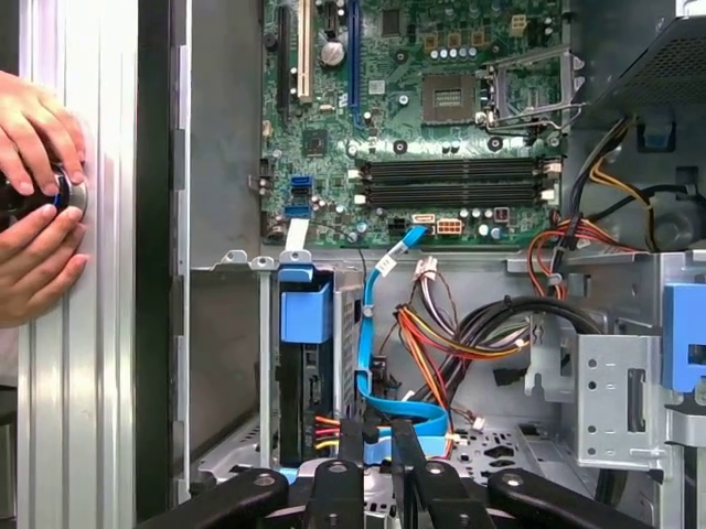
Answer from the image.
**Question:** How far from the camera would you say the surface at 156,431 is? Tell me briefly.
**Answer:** Estimated at 8.9 in.

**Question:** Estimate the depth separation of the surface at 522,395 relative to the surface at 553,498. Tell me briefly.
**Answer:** About 10.3 in further away.

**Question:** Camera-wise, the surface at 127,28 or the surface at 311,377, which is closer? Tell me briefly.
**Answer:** The surface at 311,377, it seems.

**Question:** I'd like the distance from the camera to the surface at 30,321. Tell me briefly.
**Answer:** Maybe 17.3 in.

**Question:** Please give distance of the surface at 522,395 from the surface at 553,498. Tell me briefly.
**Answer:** Best guess: 11.2 in.

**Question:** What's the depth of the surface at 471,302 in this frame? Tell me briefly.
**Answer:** 14.2 in, roughly.

